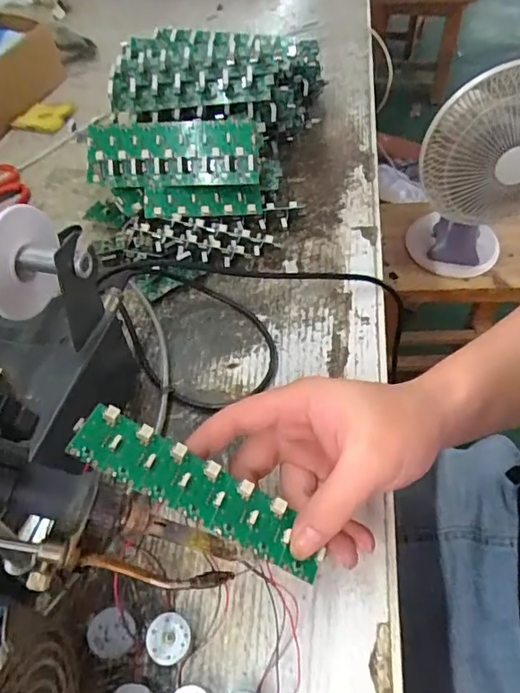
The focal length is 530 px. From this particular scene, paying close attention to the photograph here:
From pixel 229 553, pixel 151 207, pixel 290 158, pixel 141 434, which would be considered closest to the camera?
pixel 229 553

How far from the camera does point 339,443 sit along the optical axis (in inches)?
10.82

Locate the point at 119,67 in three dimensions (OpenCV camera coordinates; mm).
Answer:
(-118, -236, 443)

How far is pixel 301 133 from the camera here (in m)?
0.542

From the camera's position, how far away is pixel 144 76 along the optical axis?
440 mm

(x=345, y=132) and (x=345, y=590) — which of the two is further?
(x=345, y=132)

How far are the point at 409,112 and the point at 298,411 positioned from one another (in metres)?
1.682

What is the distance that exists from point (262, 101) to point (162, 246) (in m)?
0.146

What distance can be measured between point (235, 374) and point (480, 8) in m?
2.320

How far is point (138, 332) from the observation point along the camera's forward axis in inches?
16.24

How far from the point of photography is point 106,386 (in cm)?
39.1

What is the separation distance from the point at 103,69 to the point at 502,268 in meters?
0.646

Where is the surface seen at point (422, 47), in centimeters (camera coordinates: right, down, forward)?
(59.1, -109.0, 191.0)

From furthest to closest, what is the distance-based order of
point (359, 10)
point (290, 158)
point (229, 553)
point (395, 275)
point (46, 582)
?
point (395, 275)
point (359, 10)
point (290, 158)
point (229, 553)
point (46, 582)

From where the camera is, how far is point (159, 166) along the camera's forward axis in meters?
0.438

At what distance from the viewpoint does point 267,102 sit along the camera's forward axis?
1.441 feet

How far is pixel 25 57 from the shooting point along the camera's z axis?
646 mm

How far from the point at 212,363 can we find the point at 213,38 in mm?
299

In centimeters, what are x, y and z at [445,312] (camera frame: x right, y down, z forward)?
(39.4, -7.2, 111.9)

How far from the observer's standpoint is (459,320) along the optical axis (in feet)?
3.692

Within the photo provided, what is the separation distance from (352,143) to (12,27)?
44.3 centimetres

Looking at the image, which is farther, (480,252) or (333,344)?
(480,252)

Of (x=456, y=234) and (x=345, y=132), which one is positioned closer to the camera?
(x=345, y=132)
